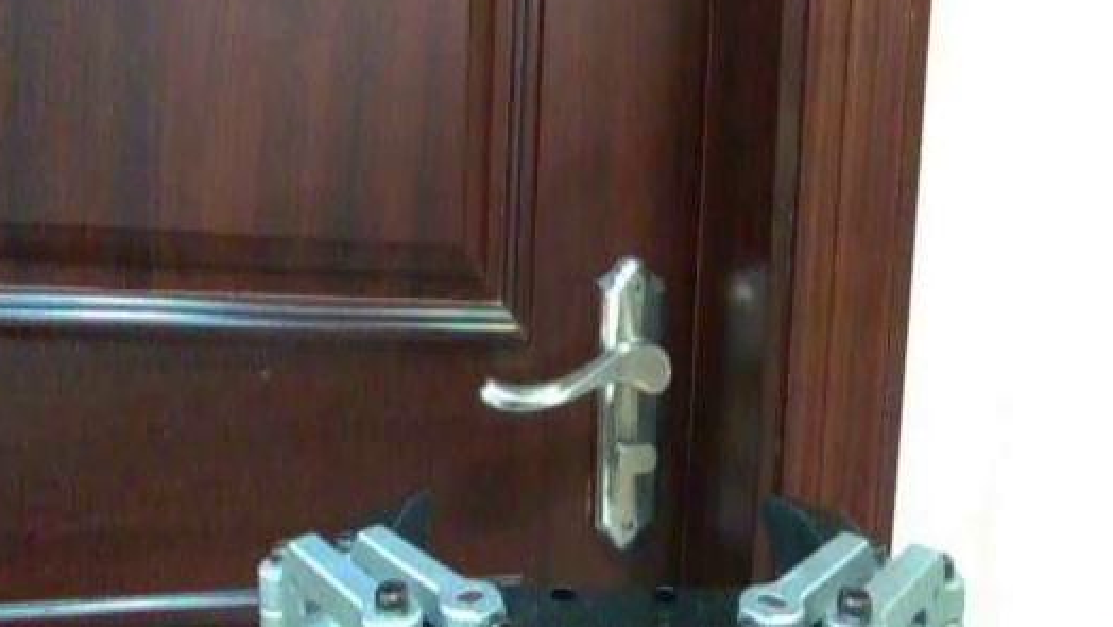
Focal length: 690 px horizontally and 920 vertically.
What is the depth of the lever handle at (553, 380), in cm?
40.5
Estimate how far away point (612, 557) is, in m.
0.456
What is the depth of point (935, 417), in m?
0.400
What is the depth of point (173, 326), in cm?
39.0
